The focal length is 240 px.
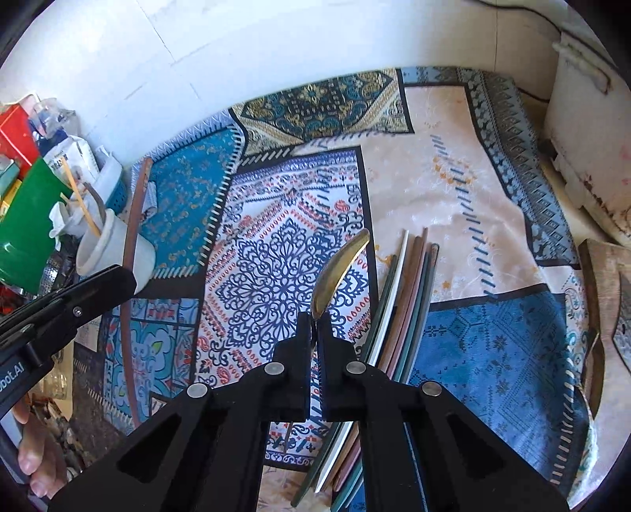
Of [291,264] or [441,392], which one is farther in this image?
[291,264]

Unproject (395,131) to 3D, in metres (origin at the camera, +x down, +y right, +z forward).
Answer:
(-0.168, 0.113, 0.270)

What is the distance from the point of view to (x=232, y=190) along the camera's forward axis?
299 mm

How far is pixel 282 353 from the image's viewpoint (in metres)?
0.09

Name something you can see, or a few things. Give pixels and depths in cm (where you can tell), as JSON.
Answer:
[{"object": "wooden board", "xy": [607, 299]}, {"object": "green container", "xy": [28, 221]}, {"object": "golden spoon", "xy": [343, 264]}, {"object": "cup", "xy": [114, 244], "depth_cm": 21.7}]

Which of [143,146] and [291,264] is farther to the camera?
[143,146]

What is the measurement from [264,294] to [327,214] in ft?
0.33

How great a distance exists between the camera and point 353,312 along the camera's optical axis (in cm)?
19.2

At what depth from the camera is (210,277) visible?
24.5 centimetres

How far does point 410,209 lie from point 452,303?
9.7 centimetres

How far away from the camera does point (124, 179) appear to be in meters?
0.38

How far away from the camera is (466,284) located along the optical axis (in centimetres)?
17.2

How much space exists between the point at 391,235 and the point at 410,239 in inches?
0.71

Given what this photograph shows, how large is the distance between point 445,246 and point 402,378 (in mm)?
118

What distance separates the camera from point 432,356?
159 mm

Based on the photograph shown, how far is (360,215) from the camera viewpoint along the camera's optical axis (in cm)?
22.7

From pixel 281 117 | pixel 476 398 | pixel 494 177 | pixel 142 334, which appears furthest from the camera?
pixel 281 117

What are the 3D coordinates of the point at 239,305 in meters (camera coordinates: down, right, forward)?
(0.043, -0.066, 0.223)
